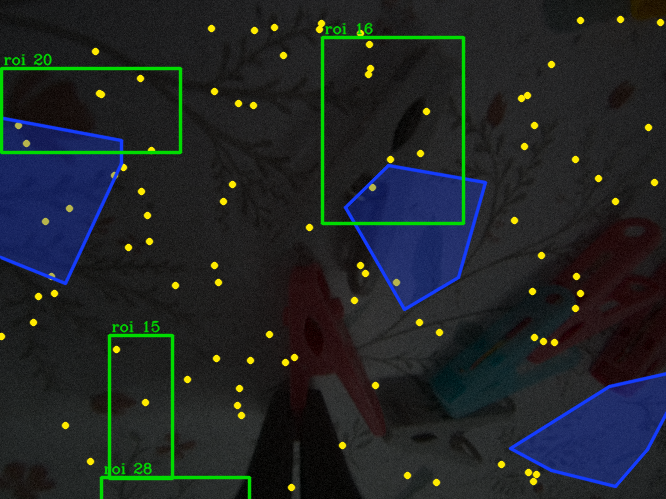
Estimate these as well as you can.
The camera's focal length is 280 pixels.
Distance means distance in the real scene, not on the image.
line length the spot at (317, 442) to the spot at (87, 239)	0.073 meters.
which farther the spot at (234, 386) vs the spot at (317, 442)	The spot at (234, 386).
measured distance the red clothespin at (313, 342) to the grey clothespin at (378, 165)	0.050 meters.
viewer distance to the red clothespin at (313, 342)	0.083 meters.
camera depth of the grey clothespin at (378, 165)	0.066 meters.
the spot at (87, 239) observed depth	0.063 meters.
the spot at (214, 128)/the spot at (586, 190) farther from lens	The spot at (586, 190).
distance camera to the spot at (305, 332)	0.081 meters.
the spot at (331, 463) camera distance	0.062 meters.
